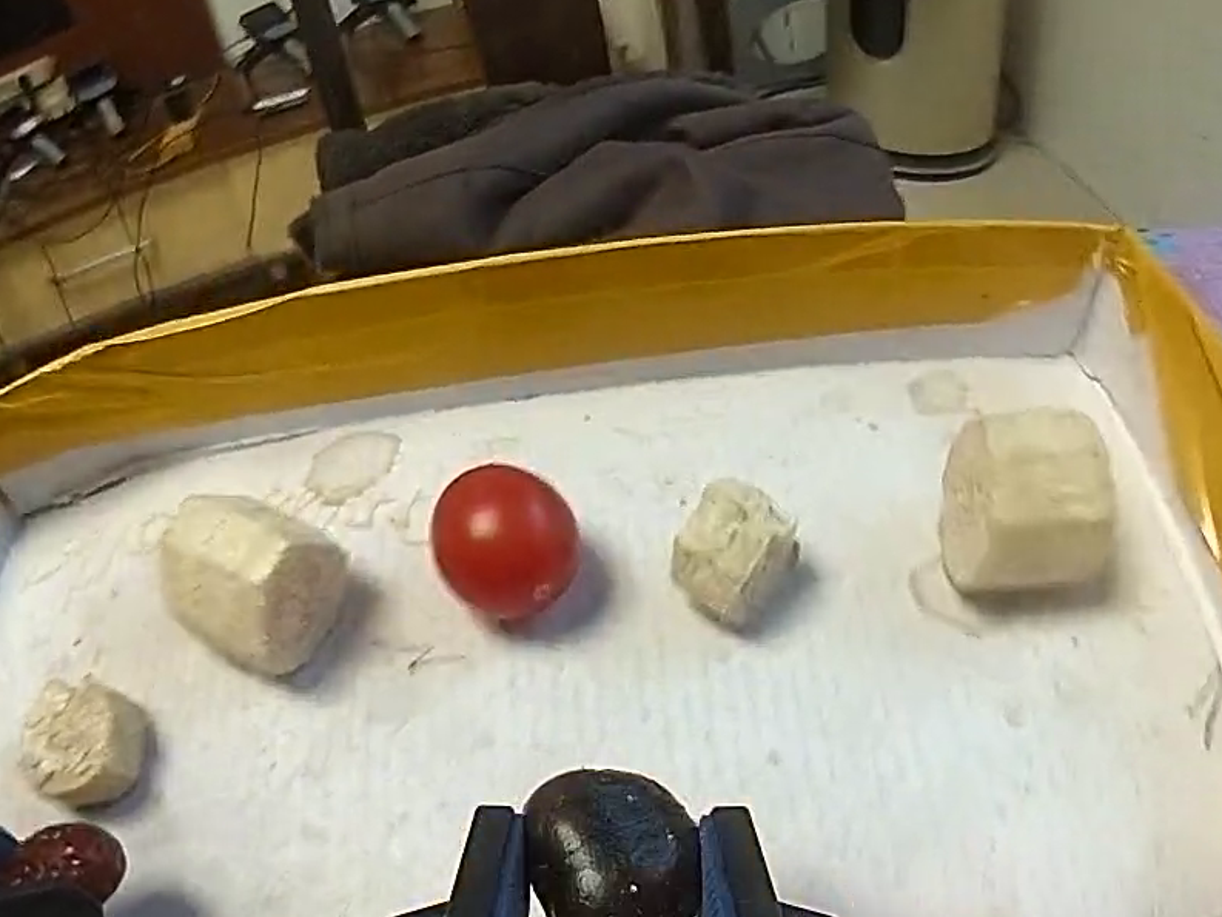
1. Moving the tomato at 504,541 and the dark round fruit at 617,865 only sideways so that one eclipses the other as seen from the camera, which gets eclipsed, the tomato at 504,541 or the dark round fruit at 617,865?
The tomato.
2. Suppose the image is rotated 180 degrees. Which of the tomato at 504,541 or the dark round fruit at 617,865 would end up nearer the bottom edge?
The tomato.
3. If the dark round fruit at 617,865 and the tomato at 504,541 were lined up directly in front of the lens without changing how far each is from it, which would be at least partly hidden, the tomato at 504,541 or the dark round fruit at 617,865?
The tomato.
